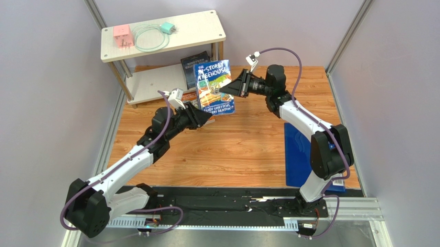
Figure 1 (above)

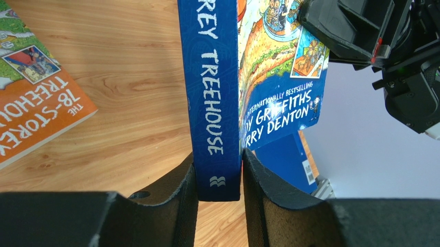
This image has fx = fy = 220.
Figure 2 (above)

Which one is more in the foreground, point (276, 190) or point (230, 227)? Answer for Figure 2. point (276, 190)
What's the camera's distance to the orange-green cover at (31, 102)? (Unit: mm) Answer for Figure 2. 245
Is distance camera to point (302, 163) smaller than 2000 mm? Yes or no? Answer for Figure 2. Yes
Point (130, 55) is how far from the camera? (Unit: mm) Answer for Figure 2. 386
